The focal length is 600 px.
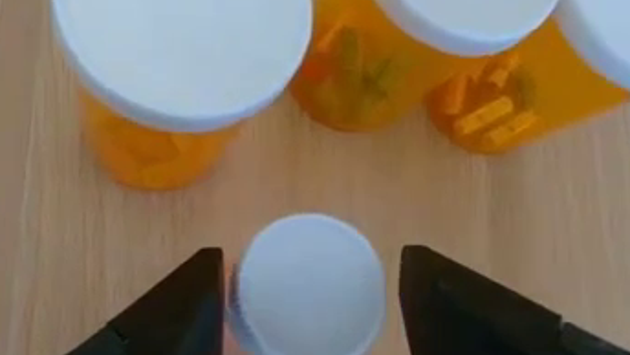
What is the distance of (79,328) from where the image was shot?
0.465 feet

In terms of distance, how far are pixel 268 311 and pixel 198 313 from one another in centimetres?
1.5

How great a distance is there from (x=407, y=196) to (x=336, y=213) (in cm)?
2.4

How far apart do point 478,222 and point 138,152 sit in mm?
109

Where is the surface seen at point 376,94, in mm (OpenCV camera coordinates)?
(16, -22, 158)

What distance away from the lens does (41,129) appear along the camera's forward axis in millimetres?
150

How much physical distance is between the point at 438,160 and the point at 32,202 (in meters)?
0.12

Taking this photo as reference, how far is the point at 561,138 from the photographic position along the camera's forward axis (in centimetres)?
20.8

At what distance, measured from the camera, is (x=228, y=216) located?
0.16 metres

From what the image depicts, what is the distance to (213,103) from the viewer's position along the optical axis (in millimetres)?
99

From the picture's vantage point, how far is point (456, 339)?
0.280 feet

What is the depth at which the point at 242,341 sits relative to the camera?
0.10m

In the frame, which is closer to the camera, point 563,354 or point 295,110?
point 563,354

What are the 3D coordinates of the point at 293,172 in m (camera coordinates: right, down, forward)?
(-0.007, -0.001, 0.172)

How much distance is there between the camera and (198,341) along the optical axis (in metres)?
0.08

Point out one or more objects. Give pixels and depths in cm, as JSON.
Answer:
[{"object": "small white-capped bottle", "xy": [306, 290], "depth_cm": 9.8}]

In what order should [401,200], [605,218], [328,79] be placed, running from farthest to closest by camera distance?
1. [605,218]
2. [401,200]
3. [328,79]

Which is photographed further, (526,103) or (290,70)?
(526,103)
